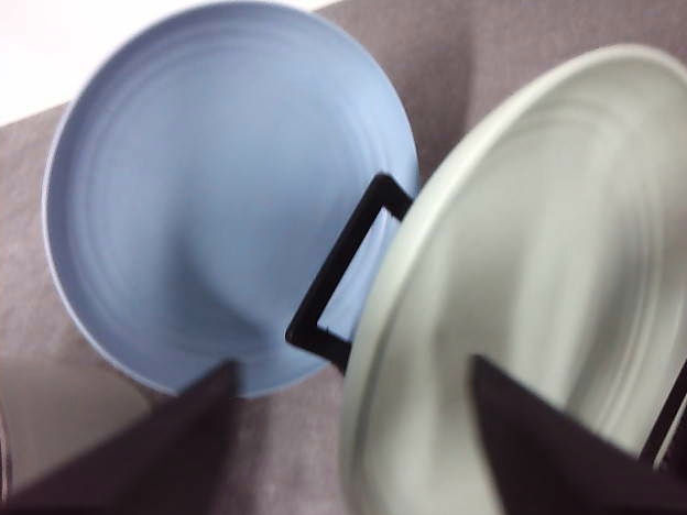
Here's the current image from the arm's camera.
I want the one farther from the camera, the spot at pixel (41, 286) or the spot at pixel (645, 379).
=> spot at pixel (41, 286)
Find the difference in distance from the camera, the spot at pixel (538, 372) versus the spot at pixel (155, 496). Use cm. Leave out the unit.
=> 10.8
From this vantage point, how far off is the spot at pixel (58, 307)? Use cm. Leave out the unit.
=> 48.7
